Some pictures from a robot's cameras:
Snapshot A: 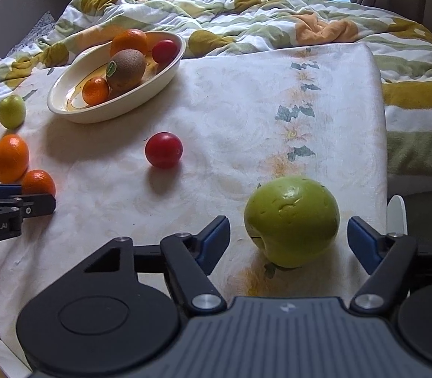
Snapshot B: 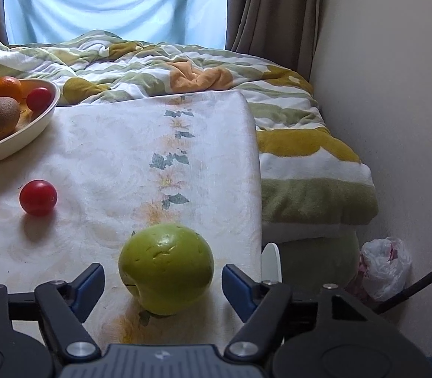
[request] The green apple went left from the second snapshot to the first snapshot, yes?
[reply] no
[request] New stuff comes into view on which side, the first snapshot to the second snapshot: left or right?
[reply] right
